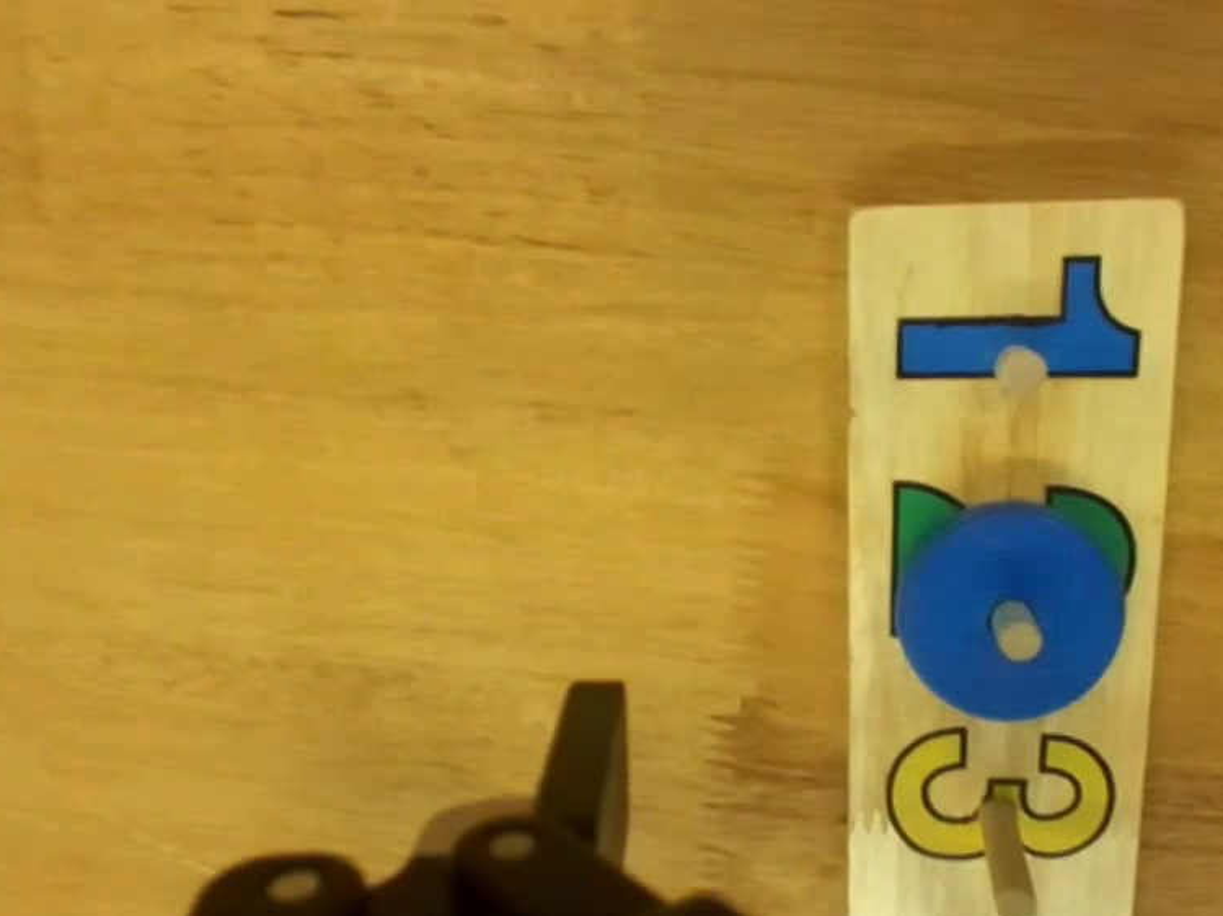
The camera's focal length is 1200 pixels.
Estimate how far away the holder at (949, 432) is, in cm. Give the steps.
Real size ≈ 5.5 cm
Edges: (847, 597), (1159, 600)
Apparent size = √((1159 - 847)² + (600 - 597)²) = 312 px
Distance = focal length · real size / apparent size = 1200 · 5.5 / 312 = 21.2 cm
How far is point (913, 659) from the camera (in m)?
0.206
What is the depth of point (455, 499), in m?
0.226
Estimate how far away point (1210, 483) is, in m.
0.211
